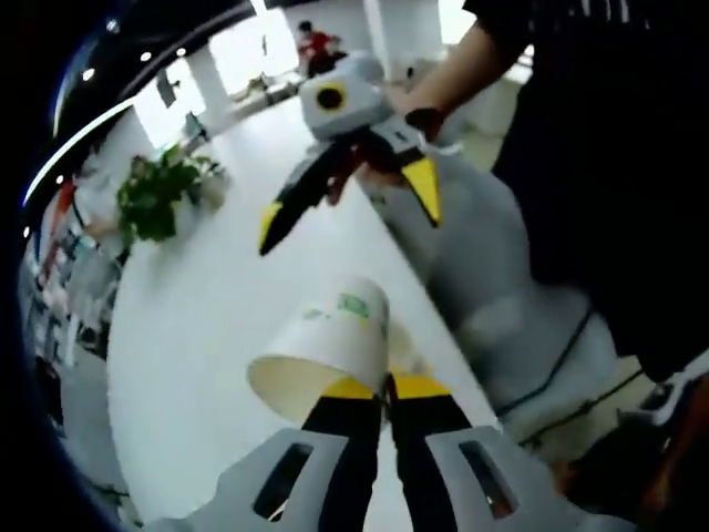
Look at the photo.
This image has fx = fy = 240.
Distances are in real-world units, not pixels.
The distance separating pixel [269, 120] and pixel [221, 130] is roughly 3.703 m.
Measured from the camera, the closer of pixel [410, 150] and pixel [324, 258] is pixel [410, 150].
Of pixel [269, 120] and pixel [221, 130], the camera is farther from pixel [221, 130].
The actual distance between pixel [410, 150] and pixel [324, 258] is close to 0.301 m.
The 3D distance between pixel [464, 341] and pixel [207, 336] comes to 0.481 m.
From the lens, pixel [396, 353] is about 0.222 m away.
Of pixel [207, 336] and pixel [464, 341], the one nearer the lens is pixel [464, 341].
